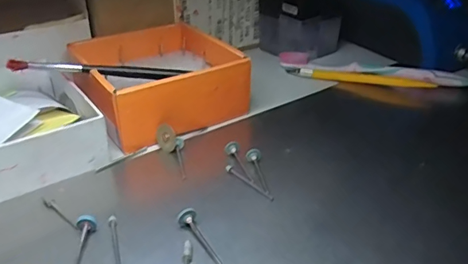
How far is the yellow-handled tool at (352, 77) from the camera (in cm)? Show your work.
Edges: (285, 70), (437, 85)
Physical span parallel to the image plane ~ 15.0 cm
Span in the image = sqrt((437 - 285)**2 + (85 - 70)**2) = 153 px
Focal length ~ 450 px
Depth = focal length * physical span / span in the image = 450 * 15.0 / 153 = 44.1 cm
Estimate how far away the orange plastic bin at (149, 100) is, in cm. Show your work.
Edges: (87, 96), (250, 59)
Physical span parallel to the image plane ~ 14.4 cm
Span in the image = sqrt((250 - 87)**2 + (96 - 59)**2) = 167 px
Depth = focal length * physical span / span in the image = 450 * 14.4 / 167 = 38.8 cm
